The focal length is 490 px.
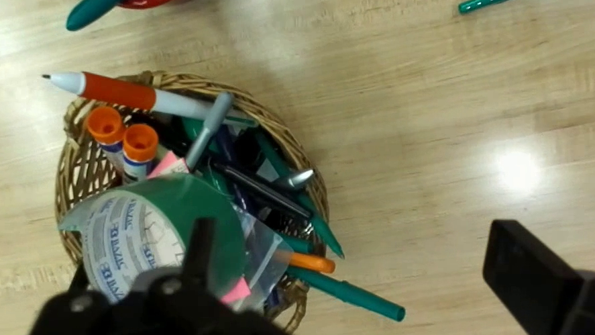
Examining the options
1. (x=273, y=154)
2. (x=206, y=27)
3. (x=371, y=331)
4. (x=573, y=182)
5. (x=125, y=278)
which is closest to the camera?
(x=125, y=278)

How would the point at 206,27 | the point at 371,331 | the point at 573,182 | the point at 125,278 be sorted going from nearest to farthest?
the point at 125,278 < the point at 206,27 < the point at 573,182 < the point at 371,331

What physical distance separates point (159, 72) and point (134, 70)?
12.6 cm

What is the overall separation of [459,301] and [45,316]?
0.408 meters

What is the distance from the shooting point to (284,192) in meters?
0.286

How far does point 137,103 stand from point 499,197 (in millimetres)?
301

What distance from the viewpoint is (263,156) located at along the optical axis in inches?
13.46

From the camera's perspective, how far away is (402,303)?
44.7cm

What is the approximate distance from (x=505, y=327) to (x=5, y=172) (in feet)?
1.538

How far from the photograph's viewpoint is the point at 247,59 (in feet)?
1.286

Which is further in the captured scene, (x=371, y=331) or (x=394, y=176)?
(x=371, y=331)

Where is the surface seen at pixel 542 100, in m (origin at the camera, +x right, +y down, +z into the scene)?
(0.188, -0.052, 0.397)

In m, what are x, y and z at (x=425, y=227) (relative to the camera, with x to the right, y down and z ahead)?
(0.108, 0.051, 0.426)

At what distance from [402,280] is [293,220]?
0.613ft

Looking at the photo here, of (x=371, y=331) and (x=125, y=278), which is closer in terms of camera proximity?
(x=125, y=278)

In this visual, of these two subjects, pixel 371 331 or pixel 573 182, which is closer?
pixel 573 182

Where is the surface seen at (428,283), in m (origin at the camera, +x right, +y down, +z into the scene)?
(0.115, 0.103, 0.440)

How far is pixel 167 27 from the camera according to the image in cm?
38.7

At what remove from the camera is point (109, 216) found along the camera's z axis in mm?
280

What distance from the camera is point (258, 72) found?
1.294 feet

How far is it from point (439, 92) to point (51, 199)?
0.344 m

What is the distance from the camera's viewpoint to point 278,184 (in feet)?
0.950

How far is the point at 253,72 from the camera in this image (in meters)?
0.395
